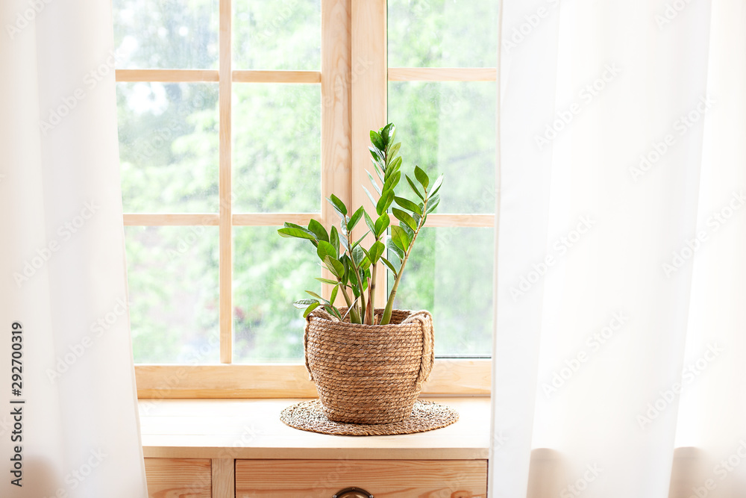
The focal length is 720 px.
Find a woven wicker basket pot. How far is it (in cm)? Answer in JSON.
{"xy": [369, 364], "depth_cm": 128.3}
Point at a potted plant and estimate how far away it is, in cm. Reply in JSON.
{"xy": [360, 329], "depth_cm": 129.2}
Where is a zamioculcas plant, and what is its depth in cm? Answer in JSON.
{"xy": [371, 257], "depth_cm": 130.6}
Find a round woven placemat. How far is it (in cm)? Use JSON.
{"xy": [406, 426], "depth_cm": 132.5}
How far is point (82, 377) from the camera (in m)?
1.21
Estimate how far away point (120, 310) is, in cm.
121.2
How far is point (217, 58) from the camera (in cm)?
153.8
